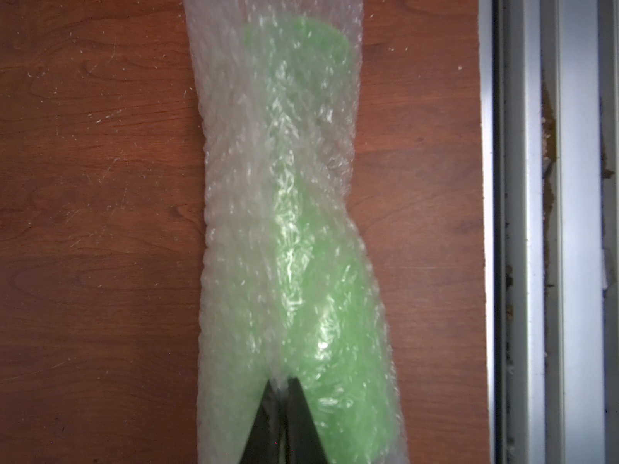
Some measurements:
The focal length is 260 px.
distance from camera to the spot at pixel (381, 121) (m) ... 0.172
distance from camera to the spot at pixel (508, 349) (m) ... 0.175
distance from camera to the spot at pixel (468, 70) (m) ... 0.171
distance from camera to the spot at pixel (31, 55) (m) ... 0.188
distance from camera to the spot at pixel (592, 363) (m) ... 0.163
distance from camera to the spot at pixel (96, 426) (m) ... 0.174
